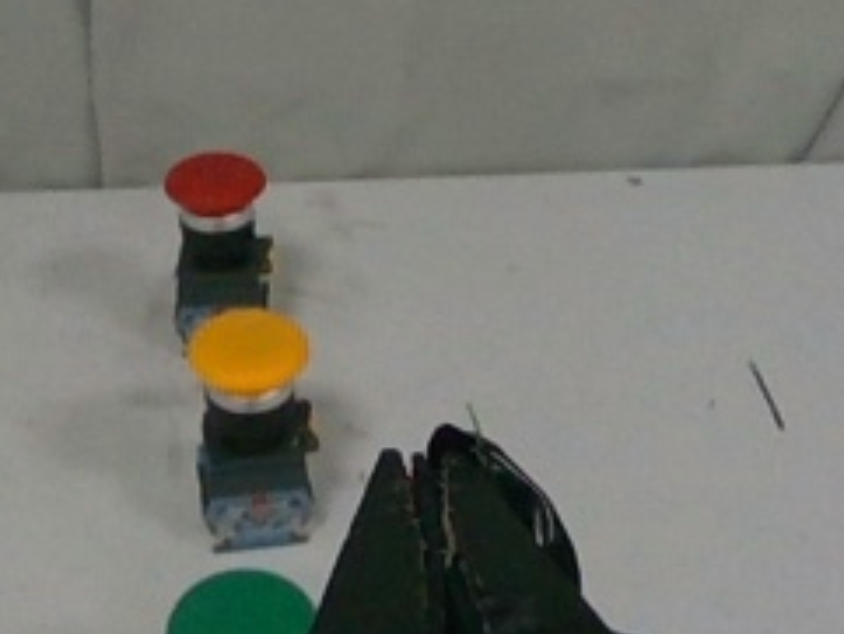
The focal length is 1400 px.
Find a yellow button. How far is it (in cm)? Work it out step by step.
Pixel: (246, 355)
Edge pixels: (190, 352), (306, 352)
Span in the image = 306 - 190 = 116 px
Actual span ≈ 3.6 cm
Distance from the camera = focal length · actual span / span in the image = 1400 · 3.6 / 116 = 43.4 cm
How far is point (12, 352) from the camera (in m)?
0.558
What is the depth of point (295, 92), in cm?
62.4
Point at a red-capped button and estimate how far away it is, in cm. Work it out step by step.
Pixel: (218, 183)
Edge pixels: (166, 185), (264, 185)
Span in the image = 264 - 166 = 98 px
Actual span ≈ 3.6 cm
Distance from the camera = focal length · actual span / span in the image = 1400 · 3.6 / 98 = 51.4 cm
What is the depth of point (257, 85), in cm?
61.9
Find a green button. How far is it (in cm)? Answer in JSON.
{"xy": [239, 621], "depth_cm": 34.0}
